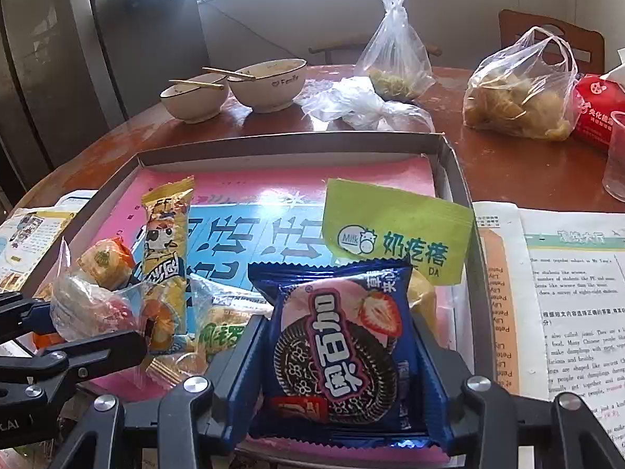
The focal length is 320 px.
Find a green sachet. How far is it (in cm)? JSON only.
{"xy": [394, 234], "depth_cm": 14.9}
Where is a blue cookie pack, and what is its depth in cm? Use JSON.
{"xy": [341, 344], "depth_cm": 9.8}
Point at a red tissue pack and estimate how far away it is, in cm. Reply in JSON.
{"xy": [599, 101], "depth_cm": 25.7}
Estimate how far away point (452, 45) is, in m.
1.003
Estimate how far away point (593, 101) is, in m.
0.262
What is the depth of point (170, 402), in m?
0.066
